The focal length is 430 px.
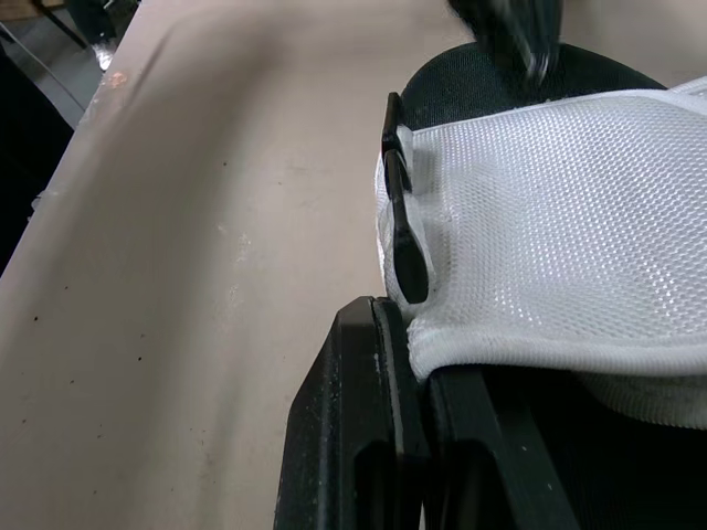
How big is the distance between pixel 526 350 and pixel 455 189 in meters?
0.050

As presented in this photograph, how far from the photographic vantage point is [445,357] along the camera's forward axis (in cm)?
6.4

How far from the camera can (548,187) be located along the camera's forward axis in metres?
0.096

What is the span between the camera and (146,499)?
0.371 ft

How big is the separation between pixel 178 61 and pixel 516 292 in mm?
268

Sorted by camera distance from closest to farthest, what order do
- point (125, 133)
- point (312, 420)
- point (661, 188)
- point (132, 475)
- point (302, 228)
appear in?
1. point (312, 420)
2. point (661, 188)
3. point (132, 475)
4. point (302, 228)
5. point (125, 133)

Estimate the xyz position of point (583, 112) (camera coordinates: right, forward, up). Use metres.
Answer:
(0.059, 0.111, 0.040)

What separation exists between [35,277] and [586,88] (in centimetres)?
20.7

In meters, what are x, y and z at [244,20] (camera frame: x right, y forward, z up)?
(-0.072, 0.281, 0.162)

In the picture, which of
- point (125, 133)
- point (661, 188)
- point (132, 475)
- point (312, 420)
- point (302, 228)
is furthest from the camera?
point (125, 133)

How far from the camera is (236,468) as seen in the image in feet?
0.374

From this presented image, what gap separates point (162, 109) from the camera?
23.5cm

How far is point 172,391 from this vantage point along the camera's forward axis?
130 mm

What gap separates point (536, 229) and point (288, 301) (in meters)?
0.083

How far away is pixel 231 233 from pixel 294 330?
5.4 cm

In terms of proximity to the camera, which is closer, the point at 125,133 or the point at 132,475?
the point at 132,475

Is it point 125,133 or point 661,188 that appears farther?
point 125,133

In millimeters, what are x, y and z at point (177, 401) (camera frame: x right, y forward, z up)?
(-53, 128, -40)

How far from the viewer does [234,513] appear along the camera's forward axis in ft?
0.352

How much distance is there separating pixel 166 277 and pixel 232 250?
2.6 cm

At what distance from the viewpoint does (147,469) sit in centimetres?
11.8

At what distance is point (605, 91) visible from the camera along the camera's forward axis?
119 mm

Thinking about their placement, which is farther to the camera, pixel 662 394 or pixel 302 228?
pixel 302 228
